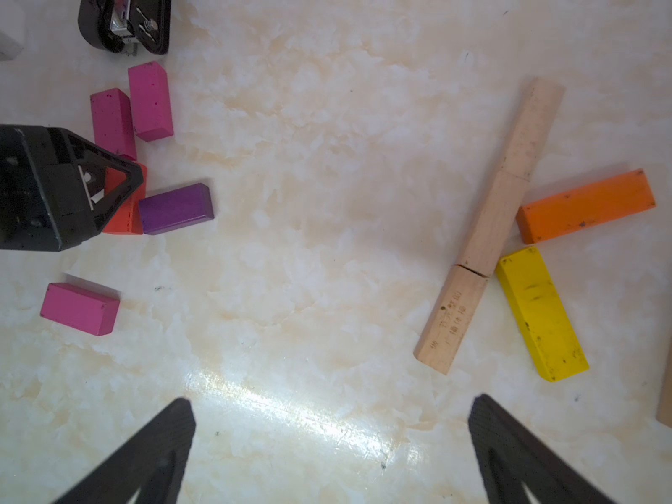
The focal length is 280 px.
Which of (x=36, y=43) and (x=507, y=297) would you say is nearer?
(x=507, y=297)

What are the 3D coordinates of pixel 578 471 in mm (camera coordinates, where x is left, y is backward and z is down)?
(-183, -220, 155)

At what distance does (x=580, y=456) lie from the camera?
8.68 inches

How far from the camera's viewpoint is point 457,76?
24.6 cm

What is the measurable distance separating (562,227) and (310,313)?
204mm

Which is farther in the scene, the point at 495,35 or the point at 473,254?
the point at 495,35

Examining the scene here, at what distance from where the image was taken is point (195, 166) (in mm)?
256

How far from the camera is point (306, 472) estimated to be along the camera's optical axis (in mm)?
232

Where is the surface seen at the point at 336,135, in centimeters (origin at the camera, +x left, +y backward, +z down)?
(0.0, -24.9, -9.5)

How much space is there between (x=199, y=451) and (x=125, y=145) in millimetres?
260

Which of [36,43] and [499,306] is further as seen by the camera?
[36,43]

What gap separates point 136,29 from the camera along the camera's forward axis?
0.239 meters

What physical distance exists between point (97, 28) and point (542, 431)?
48.6 cm

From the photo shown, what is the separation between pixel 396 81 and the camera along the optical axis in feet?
0.815

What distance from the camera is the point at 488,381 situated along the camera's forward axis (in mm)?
228

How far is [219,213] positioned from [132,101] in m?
0.122

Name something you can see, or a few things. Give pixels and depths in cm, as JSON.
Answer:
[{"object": "yellow block", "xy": [541, 315], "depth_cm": 21.5}, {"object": "orange block", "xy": [585, 206], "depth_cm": 21.8}]

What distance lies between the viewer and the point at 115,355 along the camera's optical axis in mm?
249
